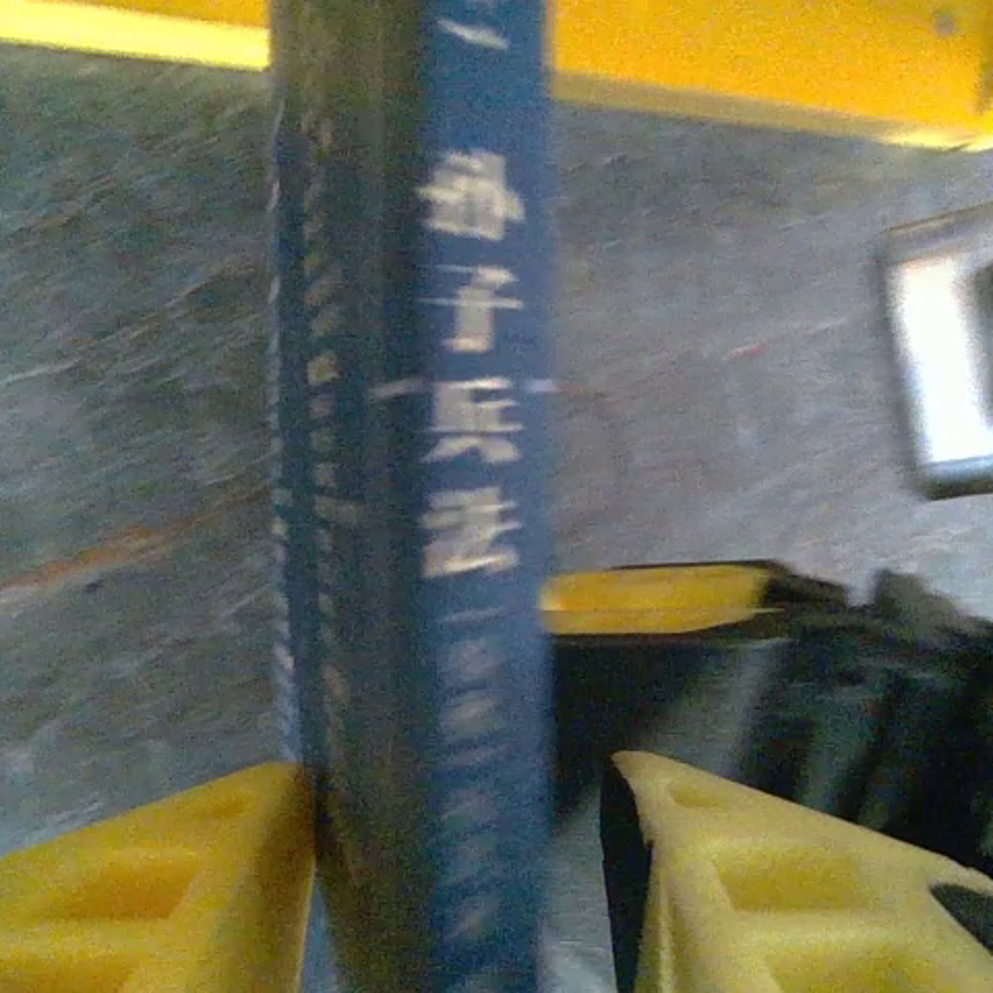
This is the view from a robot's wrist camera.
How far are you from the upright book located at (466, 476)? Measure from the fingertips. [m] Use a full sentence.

The gap from the gripper tips to the upright book located at (466, 476) is around 0.049 meters.

